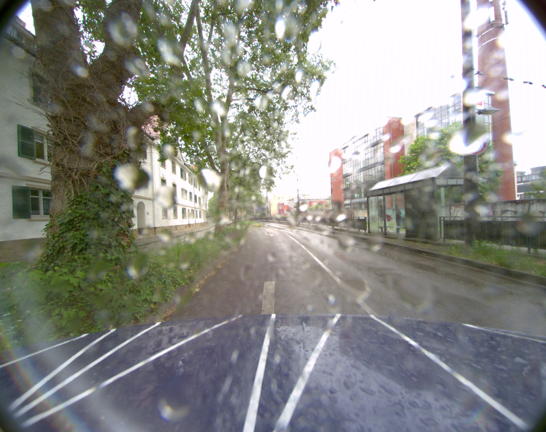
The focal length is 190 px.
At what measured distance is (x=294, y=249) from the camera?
370 inches

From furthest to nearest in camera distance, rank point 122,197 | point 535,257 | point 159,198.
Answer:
point 159,198
point 535,257
point 122,197

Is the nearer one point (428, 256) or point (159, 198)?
point (428, 256)

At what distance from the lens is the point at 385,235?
1038 cm

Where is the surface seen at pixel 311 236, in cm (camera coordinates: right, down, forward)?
(274, 138, 1405)

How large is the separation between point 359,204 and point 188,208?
36.0 metres

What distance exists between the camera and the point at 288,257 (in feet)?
25.3

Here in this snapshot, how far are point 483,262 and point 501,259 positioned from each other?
74 centimetres

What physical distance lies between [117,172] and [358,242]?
10.9 m

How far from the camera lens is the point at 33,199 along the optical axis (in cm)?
970

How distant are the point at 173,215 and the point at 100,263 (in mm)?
23880

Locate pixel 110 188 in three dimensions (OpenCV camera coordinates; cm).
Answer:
(-272, -49, 319)

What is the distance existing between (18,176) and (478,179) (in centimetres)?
3820

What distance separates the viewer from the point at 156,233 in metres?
20.0

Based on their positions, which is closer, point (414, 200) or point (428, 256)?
point (428, 256)

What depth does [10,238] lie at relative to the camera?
8677 millimetres

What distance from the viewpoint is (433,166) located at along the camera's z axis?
2388 centimetres

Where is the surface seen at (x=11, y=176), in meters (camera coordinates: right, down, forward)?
(-12.05, -1.91, 8.78)

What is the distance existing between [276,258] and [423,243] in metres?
6.30

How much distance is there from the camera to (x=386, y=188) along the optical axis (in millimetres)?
10560

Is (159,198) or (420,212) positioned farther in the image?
(159,198)

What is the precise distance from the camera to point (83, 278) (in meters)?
2.68

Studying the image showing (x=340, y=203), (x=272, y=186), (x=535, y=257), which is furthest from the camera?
(x=340, y=203)
